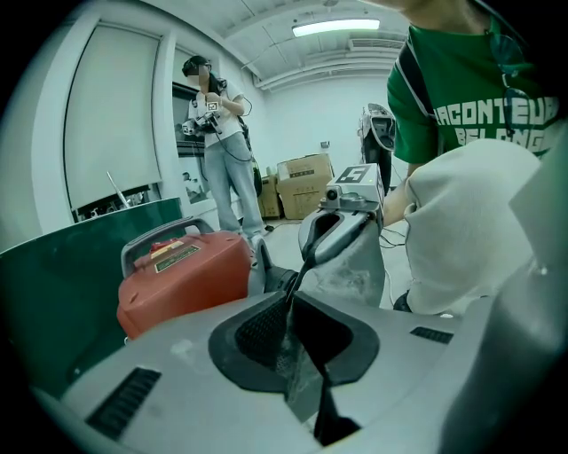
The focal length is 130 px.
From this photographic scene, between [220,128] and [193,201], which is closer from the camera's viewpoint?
[220,128]

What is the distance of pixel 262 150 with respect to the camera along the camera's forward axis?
2.214 metres

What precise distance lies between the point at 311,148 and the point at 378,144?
1407mm

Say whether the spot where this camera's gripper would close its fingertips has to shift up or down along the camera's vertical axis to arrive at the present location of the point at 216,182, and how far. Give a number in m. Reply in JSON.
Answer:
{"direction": "up", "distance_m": 0.380}

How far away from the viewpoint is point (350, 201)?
0.194 m

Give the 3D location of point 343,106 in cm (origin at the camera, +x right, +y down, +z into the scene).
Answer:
(110.1, -231.8, 195.9)

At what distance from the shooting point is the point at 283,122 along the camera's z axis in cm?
239.3

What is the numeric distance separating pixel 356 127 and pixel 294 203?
214.9 cm

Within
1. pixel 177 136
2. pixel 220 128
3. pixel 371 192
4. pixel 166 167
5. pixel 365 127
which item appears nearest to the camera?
pixel 371 192

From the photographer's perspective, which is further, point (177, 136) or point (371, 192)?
point (177, 136)

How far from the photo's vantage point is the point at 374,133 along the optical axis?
1227 millimetres

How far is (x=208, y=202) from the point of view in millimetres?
1239

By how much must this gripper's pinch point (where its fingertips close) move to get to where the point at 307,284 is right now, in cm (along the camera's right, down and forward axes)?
(1.3, 0.5, 1.9)

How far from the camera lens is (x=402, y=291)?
44.9 cm

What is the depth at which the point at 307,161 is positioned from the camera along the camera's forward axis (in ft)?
4.079

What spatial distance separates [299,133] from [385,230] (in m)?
2.480

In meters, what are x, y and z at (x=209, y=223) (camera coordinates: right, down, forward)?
(-0.760, -0.038, 1.226)

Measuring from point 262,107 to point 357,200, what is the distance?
312.4 centimetres

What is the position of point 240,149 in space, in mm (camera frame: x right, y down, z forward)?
(-319, -532, 821)

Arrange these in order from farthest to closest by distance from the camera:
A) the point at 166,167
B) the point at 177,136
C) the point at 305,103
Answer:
the point at 305,103 > the point at 177,136 > the point at 166,167

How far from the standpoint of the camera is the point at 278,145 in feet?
8.547

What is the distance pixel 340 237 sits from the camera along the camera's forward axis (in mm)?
154

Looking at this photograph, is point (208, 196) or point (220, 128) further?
point (208, 196)

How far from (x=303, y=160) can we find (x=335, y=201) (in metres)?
1.212

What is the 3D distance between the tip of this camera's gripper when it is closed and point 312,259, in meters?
0.041

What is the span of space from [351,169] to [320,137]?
273.4 centimetres

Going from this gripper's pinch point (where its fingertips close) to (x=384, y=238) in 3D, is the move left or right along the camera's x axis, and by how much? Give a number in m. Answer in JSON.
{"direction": "right", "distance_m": 0.692}
